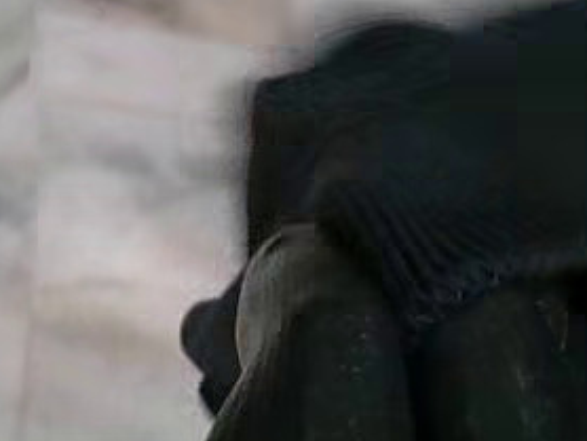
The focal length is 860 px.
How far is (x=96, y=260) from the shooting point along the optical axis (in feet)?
2.849

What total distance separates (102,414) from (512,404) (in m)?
0.788

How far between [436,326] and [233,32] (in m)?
0.983

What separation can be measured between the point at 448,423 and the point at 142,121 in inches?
35.89

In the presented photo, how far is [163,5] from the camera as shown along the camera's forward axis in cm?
102.6

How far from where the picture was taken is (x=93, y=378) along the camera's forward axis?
0.819 metres

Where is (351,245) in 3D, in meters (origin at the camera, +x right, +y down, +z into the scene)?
(0.005, 0.002, 0.075)

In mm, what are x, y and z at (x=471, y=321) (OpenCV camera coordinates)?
(14, 8, 66)

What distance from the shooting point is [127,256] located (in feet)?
2.873

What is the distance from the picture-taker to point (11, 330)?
828mm

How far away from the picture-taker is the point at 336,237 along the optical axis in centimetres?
7.8

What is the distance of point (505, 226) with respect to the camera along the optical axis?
7.5 centimetres

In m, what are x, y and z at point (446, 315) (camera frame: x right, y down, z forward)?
(0.012, 0.008, 0.068)

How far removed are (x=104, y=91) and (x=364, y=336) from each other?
93.1 cm

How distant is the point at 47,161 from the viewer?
2.980ft

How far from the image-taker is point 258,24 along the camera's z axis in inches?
40.61
